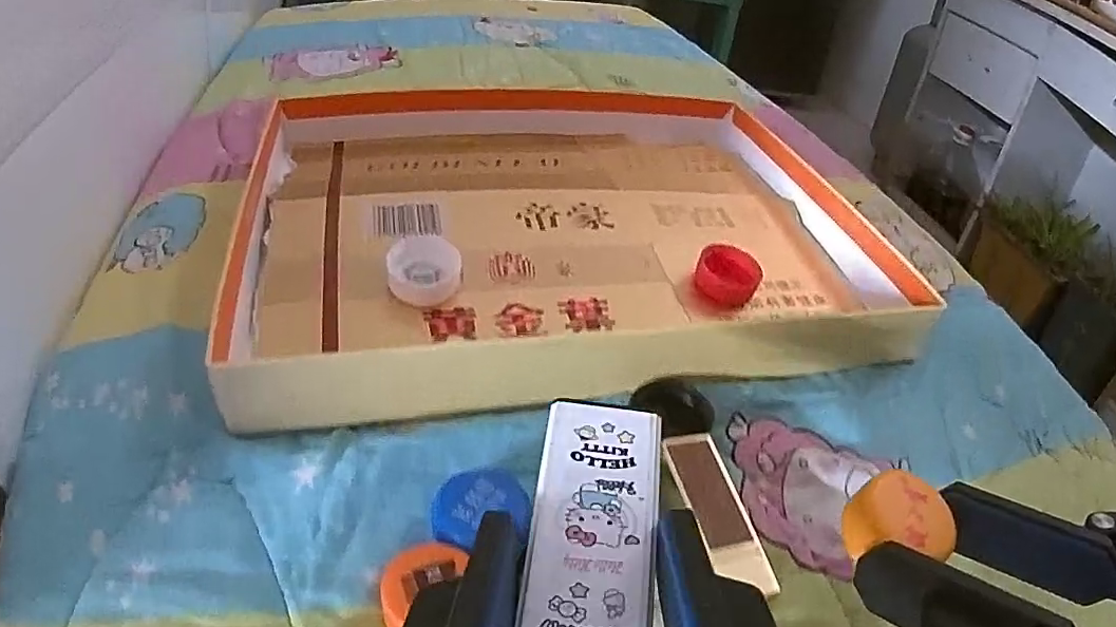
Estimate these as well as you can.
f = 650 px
When the orange cap near (894, 508) is dragged toward the photo's centre, which side of it leads, left or right? left
Turning the picture a quarter turn counterclockwise, is the orange cap near (894, 508) then above or below the white cap near (426, 269)? above
If the orange cap near (894, 508) were moved to exactly where the white cap near (426, 269) is, would it look bigger in the photo? no
